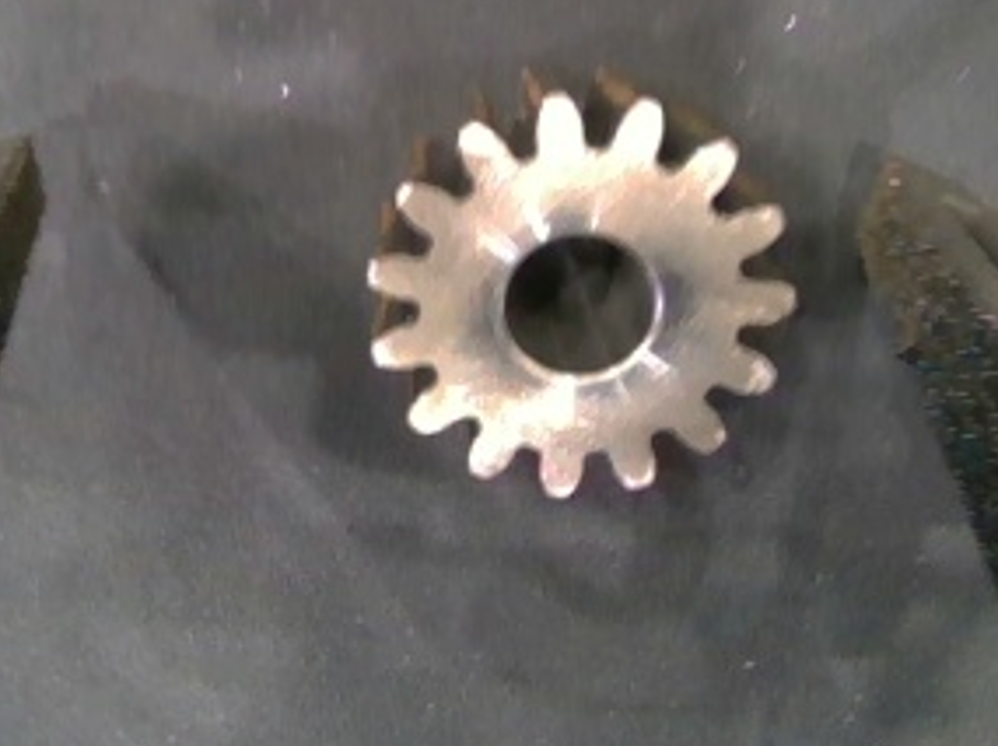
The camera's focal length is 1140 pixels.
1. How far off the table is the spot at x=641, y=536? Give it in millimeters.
about 0 mm
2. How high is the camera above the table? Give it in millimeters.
about 135 mm
